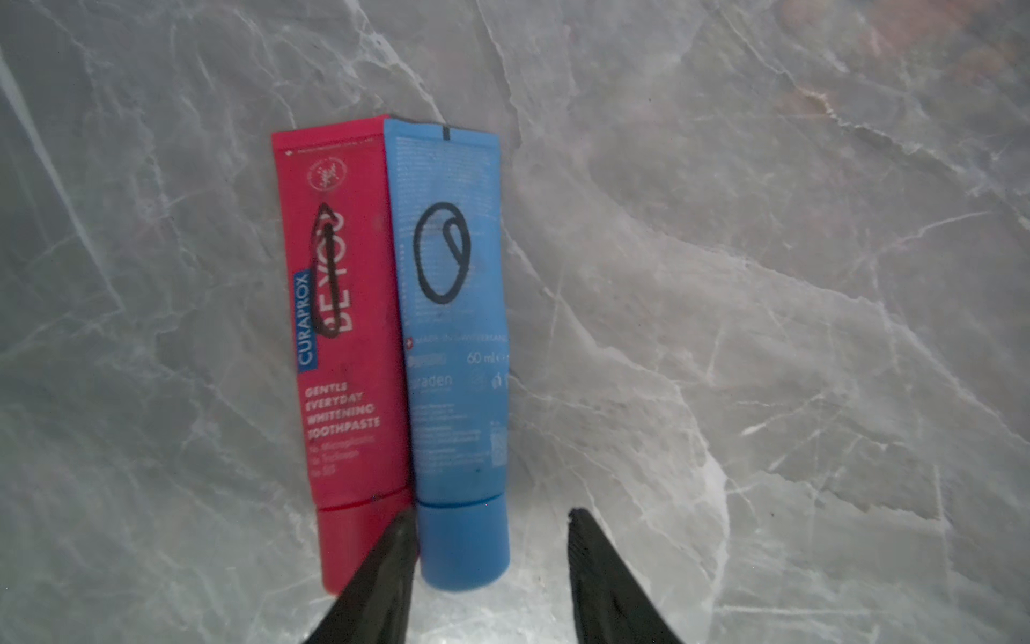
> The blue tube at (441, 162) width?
3.4 centimetres
